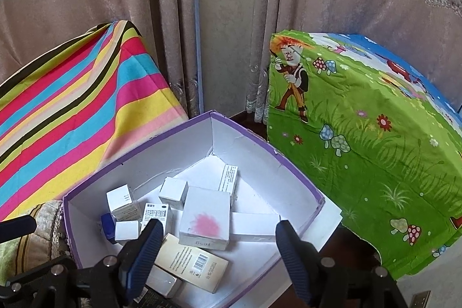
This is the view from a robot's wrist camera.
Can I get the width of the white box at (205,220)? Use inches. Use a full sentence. To fit around the white box at (205,220), the fingers should spread 2.5 in.
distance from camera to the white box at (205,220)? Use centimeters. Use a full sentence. The white box at (205,220) has a depth from the camera of 25.8 cm.
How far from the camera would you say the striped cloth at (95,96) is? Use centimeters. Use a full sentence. Measured from the camera, the striped cloth at (95,96) is 37.7 cm away.
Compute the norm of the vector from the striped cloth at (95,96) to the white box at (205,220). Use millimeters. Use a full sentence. The striped cloth at (95,96) and the white box at (205,220) are 380 mm apart.
